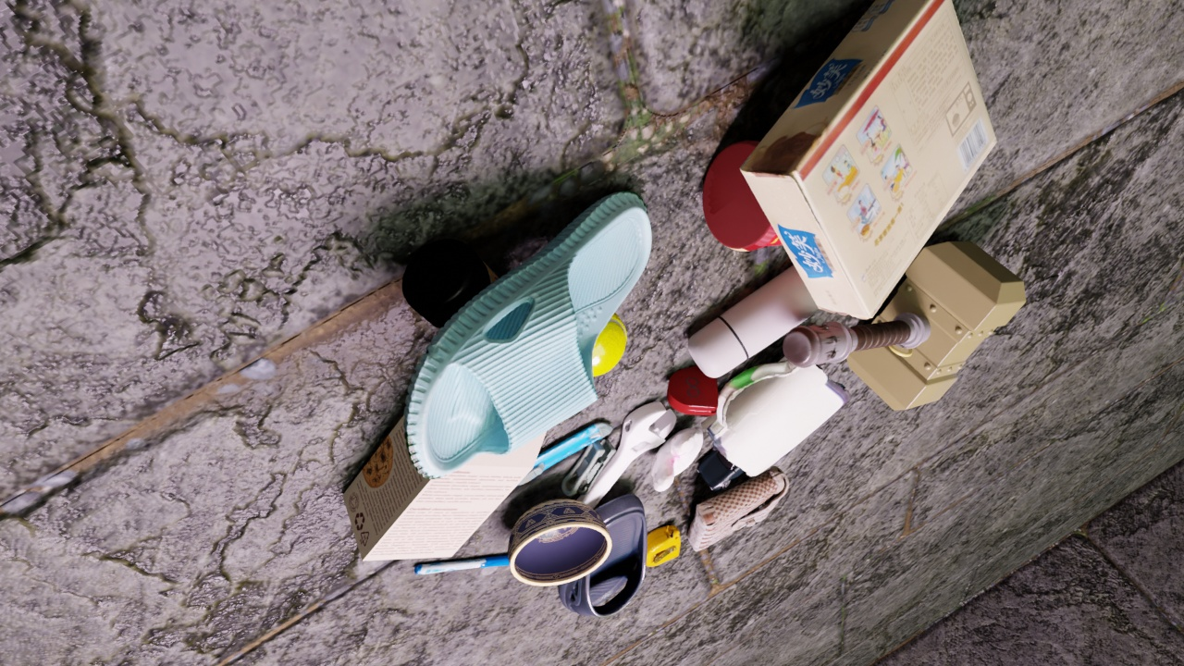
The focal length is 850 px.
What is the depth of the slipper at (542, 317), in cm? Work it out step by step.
Opposite edges: (406, 440), (651, 248)
Real size across the view ≈ 22.6 cm
Size in the image = √((651 − 406)² + (440 − 248)²) = 311 px
Distance = focal length × real size / size in the image = 850 × 22.6 / 311 = 61.8 cm
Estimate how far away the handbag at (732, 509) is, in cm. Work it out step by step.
Opposite edges: (688, 532), (789, 483)
Real size across the view ≈ 14.8 cm
Size in the image = √((789 − 688)² + (532 − 483)²) = 112 px
Distance = focal length × real size / size in the image = 850 × 14.8 / 112 = 112.3 cm
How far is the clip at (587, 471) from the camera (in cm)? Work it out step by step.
Opposite edges: (607, 438), (566, 496)
Real size across the view ≈ 7.8 cm
Size in the image = √((607 − 566)² + (496 − 438)²) = 71 px
Distance = focal length × real size / size in the image = 850 × 7.8 / 71 = 93.4 cm
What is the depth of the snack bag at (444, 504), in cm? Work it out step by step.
Opposite edges: (360, 556), (543, 434)
Real size across the view ≈ 19.0 cm
Size in the image = √((543 − 360)² + (556 − 434)²) = 220 px
Distance = focal length × real size / size in the image = 850 × 19.0 / 220 = 73.4 cm
